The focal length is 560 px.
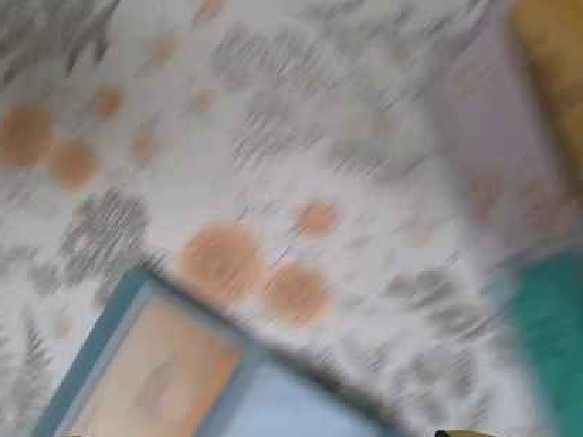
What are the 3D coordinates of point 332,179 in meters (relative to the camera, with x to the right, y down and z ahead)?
(0.020, -0.019, 0.274)

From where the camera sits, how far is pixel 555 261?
20.7cm

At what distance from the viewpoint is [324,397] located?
0.788ft

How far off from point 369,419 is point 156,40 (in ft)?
0.754

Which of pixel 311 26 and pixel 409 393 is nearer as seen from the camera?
pixel 409 393

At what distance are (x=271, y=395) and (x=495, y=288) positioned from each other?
110mm

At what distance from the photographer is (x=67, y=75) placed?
0.320 metres

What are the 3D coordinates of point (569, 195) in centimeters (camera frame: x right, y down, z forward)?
(9.7, -0.8, 20.0)

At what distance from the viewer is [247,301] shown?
26.8cm

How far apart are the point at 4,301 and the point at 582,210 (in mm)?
282

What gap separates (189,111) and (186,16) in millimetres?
57

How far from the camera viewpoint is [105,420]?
0.257 meters

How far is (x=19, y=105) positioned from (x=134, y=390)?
7.28 inches

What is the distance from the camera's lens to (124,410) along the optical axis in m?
0.257

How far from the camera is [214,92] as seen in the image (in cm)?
29.8

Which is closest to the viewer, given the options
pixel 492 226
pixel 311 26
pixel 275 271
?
pixel 492 226

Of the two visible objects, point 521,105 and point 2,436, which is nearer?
point 521,105

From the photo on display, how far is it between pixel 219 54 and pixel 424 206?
0.137 m

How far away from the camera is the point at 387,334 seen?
25.2cm

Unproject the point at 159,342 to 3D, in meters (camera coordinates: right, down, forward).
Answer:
(-0.064, 0.060, 0.261)

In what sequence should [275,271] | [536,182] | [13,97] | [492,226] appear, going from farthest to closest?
[13,97] > [275,271] > [492,226] > [536,182]

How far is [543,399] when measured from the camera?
0.223m
